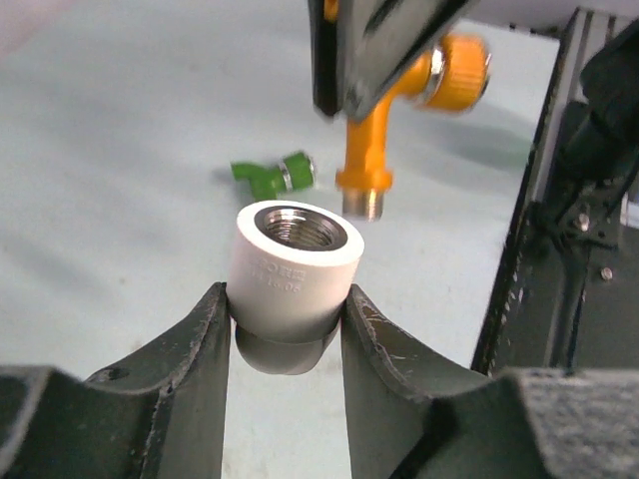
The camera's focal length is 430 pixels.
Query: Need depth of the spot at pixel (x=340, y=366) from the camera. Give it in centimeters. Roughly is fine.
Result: 37
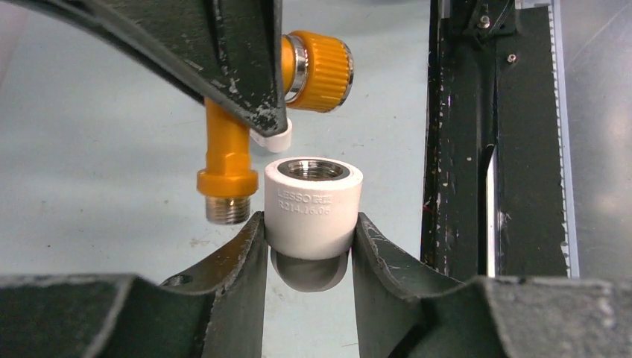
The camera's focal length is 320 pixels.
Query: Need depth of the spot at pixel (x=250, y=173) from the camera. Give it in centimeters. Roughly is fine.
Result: 14
